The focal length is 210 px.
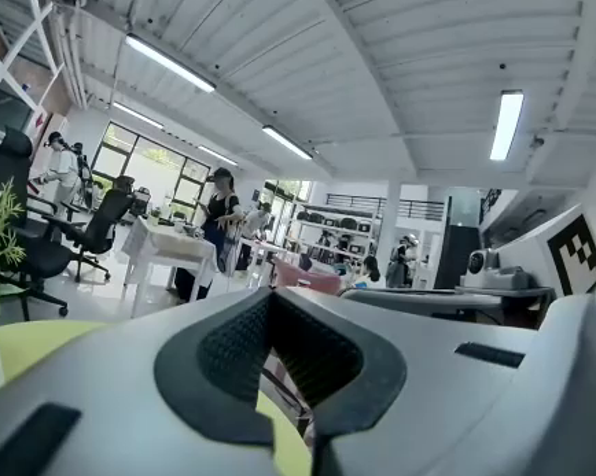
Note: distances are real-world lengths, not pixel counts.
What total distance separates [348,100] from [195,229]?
8.340 feet

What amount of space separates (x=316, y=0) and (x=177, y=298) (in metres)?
3.23

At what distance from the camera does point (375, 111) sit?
8.304 feet

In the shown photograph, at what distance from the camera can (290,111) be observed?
9.850 feet

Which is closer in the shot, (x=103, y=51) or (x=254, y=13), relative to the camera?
(x=254, y=13)

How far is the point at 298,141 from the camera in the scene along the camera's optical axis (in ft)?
12.90

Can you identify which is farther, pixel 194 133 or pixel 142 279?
pixel 194 133

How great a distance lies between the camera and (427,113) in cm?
228.4

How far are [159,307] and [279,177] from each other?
3.85 meters

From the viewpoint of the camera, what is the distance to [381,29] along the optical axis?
1260mm

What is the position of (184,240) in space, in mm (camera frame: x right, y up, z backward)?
(-971, -55, -1659)

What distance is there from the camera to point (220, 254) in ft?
6.94

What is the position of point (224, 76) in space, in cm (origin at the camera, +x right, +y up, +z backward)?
(-102.8, 231.5, -228.4)

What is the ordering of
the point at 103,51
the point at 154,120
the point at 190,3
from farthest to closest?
the point at 154,120, the point at 103,51, the point at 190,3

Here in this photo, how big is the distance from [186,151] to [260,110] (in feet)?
9.53

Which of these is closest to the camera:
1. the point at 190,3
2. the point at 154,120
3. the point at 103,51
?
the point at 190,3

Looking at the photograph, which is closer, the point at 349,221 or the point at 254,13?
the point at 254,13

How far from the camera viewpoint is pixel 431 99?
201.4 cm

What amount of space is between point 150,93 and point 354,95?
4.01 metres

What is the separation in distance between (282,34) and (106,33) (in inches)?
106.44

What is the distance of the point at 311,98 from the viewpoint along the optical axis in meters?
2.55

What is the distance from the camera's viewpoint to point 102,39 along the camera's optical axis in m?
1.33

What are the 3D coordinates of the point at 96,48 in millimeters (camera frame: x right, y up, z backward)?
(-3268, 2924, -1505)
